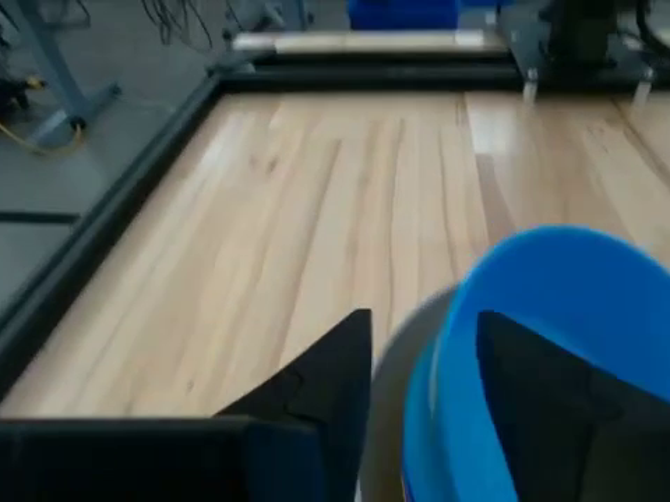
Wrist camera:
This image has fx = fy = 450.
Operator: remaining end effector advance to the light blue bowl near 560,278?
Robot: Around 5.9 cm to go.
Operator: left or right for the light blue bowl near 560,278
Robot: Pretty sure it's right.
